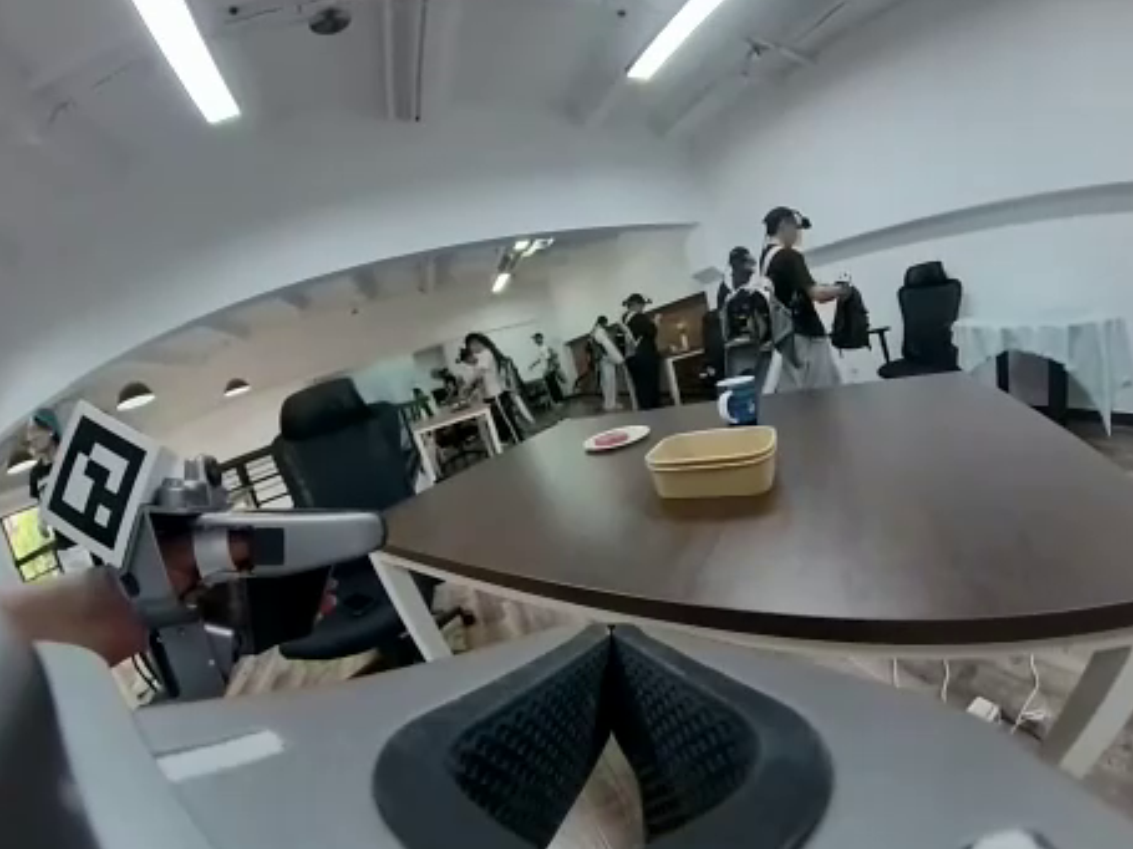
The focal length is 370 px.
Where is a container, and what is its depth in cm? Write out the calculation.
Position in the image: (713, 464)
Endpoints: (648, 468), (775, 460)
Span in the image = sqrt((775 - 648)^2 + (468 - 460)^2) = 127 px
Real span ≈ 16.4 cm
Depth = focal length * real span / span in the image = 370 * 16.4 / 127 = 47.8 cm
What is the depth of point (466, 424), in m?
4.324
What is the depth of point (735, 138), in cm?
309.9
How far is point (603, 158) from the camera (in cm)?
324.6
